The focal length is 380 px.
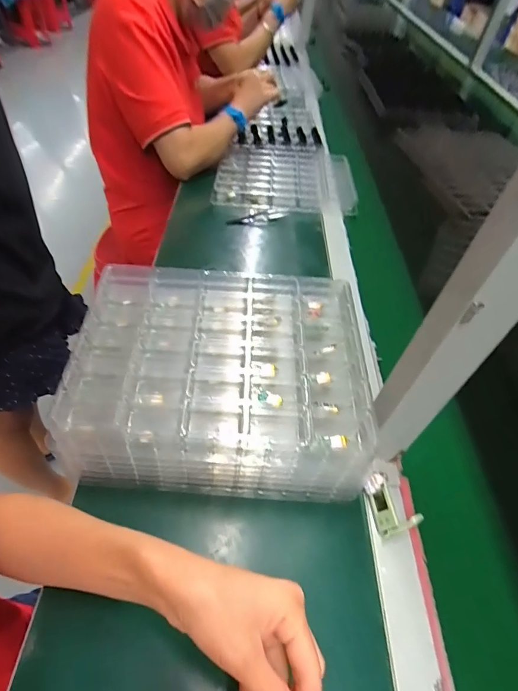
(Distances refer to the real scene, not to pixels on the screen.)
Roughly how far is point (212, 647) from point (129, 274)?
0.403 m

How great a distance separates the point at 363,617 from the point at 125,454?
0.888 ft

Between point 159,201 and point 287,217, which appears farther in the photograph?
point 159,201

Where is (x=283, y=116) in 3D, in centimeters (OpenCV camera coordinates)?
(5.1, -56.8, 114.7)

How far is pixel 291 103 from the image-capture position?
1.310 metres

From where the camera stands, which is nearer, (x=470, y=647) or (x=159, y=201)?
(x=470, y=647)

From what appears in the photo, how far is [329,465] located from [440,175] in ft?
3.669

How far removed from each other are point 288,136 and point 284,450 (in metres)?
0.914

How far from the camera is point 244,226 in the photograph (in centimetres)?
78.4

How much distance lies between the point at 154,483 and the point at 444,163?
3.956 ft

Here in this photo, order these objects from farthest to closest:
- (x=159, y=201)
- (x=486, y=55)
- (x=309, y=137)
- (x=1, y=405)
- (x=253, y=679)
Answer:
(x=486, y=55), (x=309, y=137), (x=159, y=201), (x=1, y=405), (x=253, y=679)

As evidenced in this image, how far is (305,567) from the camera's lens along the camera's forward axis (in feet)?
1.201

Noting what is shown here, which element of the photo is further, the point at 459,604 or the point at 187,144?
the point at 187,144

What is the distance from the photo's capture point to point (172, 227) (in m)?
0.962

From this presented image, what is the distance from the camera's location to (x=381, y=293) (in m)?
1.379

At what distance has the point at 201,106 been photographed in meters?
1.099

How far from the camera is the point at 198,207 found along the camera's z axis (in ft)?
3.114

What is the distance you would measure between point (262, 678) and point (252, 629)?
0.082ft

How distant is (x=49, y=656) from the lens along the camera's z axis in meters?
0.253

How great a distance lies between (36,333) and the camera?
2.007ft

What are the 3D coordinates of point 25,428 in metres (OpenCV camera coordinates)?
(-0.486, 0.177, 0.733)

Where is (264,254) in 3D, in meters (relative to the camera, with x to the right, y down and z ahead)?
(0.004, -0.155, 0.764)

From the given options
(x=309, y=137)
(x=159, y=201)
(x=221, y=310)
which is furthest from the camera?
(x=309, y=137)
